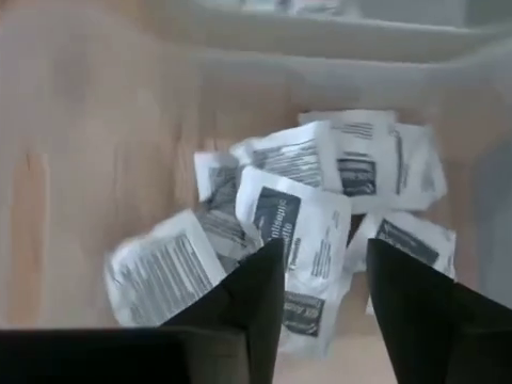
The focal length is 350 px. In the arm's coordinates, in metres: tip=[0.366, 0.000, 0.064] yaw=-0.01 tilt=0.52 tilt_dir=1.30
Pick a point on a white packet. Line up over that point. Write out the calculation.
White packet: pixel (299, 213)
Spot straight below the gripper: (302, 249)
Gap right in the picture ≈ -0.001 m
Gap up in the picture ≈ 0.017 m
Picture right, in the arm's axes = (cos(yaw), sin(yaw)) = (cos(-0.01), sin(-0.01)) = (1.000, -0.010)
Picture up, in the arm's axes = (-sin(yaw), cos(yaw)) = (0.010, 1.000)
Move = gap right · picture right + gap up · picture up = -0.001 · (1.000, -0.010) + 0.017 · (0.010, 1.000) = (-0.001, 0.017) m
Target = tip + move = (0.366, 0.000) + (-0.001, 0.017) = (0.365, 0.017) m
Distance to move = √((-0.001)² + 0.017²) = 0.017 m
Lined up already (within 0.02 m)? 0.017 < 0.02, so yes
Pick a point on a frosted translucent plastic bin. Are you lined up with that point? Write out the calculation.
Frosted translucent plastic bin: pixel (102, 101)
Spot straight below the gripper: (302, 249)
Gap right in the picture ≈ -0.098 m
Gap up in the picture ≈ 0.072 m
Picture right, in the arm's axes = (cos(yaw), sin(yaw)) = (cos(-0.01), sin(-0.01)) = (1.000, -0.010)
Picture up, in the arm's axes = (-sin(yaw), cos(yaw)) = (0.010, 1.000)
Move = gap right · picture right + gap up · picture up = -0.098 · (1.000, -0.010) + 0.072 · (0.010, 1.000) = (-0.097, 0.073) m
Target = tip + move = (0.366, 0.000) + (-0.097, 0.073) = (0.269, 0.073) m
Distance to move = √((-0.097)² + 0.073²) = 0.121 m
Lined up (within 0.02 m)? 0.121 ≥ 0.02, so no
